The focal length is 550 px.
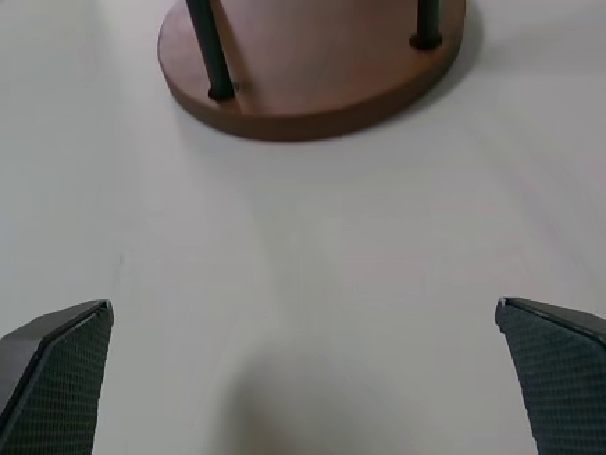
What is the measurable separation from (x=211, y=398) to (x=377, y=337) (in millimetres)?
40

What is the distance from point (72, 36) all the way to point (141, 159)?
9.2 cm

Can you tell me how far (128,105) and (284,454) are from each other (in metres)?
0.136

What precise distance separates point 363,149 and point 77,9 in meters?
0.161

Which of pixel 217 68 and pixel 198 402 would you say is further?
pixel 217 68

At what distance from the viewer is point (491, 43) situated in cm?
19.4

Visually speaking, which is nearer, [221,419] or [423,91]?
[221,419]

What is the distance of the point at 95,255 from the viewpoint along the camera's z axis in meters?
0.148

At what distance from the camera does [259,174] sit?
0.165 m

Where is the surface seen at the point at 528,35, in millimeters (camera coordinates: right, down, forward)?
(74, -63, 194)

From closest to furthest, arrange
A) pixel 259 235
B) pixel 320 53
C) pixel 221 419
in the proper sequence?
pixel 221 419, pixel 259 235, pixel 320 53

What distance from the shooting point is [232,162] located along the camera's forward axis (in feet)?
0.557

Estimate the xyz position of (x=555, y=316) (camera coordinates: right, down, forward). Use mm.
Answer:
(39, 14, 89)

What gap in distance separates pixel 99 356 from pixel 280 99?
10.7 centimetres

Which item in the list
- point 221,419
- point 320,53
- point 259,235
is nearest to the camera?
point 221,419

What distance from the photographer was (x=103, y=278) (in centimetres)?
14.2

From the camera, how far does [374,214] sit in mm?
150

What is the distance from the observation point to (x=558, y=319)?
88 mm

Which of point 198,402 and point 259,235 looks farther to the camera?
point 259,235

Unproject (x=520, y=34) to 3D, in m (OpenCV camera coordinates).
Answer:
(0.072, -0.064, 0.195)

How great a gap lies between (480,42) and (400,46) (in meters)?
0.031

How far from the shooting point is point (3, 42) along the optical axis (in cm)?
23.3

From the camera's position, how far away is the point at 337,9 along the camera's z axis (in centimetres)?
20.3
